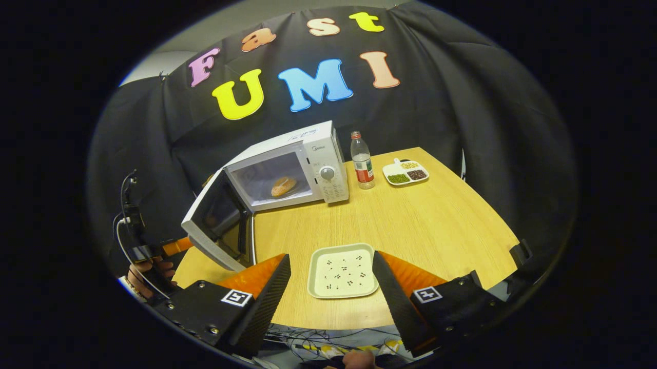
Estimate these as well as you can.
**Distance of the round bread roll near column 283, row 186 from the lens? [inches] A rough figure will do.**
I'd say 24 inches.

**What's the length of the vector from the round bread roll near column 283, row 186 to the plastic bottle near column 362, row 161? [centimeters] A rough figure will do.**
It comes to 30 centimeters.

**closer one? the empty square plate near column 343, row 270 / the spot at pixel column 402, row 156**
Looks like the empty square plate near column 343, row 270.

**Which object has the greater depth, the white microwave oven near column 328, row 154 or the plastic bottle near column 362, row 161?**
The plastic bottle is further.

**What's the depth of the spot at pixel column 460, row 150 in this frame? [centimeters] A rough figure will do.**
72 centimeters from the camera.

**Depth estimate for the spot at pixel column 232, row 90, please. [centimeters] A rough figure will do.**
Roughly 63 centimeters.

